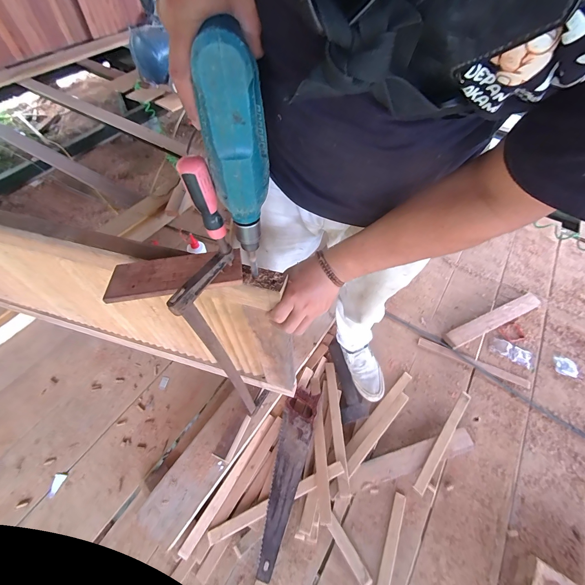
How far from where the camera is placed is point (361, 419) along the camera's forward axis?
36.88 inches

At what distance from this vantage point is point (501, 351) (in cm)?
107.8

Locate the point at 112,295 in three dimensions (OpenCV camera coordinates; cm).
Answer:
(-25.0, 0.5, 40.5)

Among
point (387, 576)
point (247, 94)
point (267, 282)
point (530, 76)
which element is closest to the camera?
point (530, 76)

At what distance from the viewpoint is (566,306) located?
119.8 cm

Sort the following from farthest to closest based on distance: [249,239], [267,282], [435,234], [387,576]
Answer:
[387,576] → [267,282] → [249,239] → [435,234]

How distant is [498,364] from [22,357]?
1.683 metres

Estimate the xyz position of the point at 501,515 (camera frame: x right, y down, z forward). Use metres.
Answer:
(0.582, 0.620, 0.808)

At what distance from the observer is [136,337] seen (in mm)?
845

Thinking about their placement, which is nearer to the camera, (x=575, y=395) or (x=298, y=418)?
(x=298, y=418)

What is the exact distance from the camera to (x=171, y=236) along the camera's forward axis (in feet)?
4.369

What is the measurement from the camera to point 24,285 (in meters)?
0.789

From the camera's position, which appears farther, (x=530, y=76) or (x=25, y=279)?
(x=25, y=279)

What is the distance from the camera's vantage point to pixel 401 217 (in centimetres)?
33.5

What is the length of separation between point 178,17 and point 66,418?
111.0 cm

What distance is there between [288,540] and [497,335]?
39.23 inches

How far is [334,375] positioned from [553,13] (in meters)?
0.979

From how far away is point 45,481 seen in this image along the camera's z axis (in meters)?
0.820

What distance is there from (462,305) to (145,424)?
1.253m

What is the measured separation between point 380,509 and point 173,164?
9.085 feet

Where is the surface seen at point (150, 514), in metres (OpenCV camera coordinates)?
(-0.341, 0.531, 0.696)

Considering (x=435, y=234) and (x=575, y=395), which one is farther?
(x=575, y=395)

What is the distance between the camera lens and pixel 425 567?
2.469 ft
